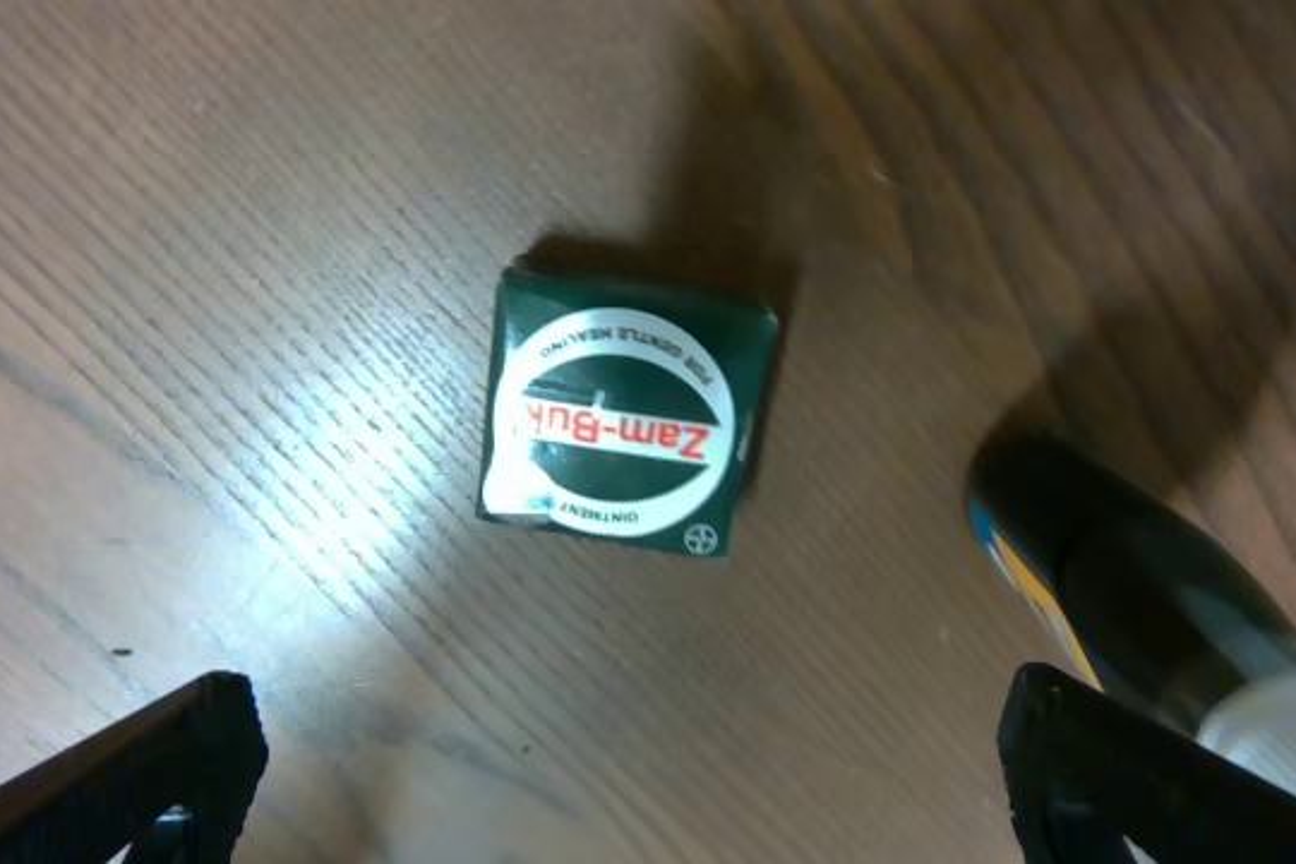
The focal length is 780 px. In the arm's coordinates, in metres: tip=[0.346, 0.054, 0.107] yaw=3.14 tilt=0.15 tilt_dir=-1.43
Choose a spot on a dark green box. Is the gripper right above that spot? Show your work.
Dark green box: at (630, 373)
Where the gripper would land: (616, 456)
Error right in the image ~ 0.003 m
Error up in the image ~ 0.020 m
Image right, in the arm's axes = (cos(yaw), sin(yaw)) = (cos(3.14), sin(3.14)) = (-1.000, 0.002)
Image up, in the arm's axes = (-sin(yaw), cos(yaw)) = (-0.002, -1.000)
Move = error right * image right + error up * image up = 0.003 * (-1.000, 0.002) + 0.020 * (-0.002, -1.000) = (-0.003, -0.020) m
Target = tip + move = (0.346, 0.054) + (-0.003, -0.020) = (0.343, 0.034) m
Distance to move = sqrt((-0.003)**2 + (-0.020)**2) = 0.02022 m
Lined up (within 0.02 m)? 0.02022 >= 0.02, so no
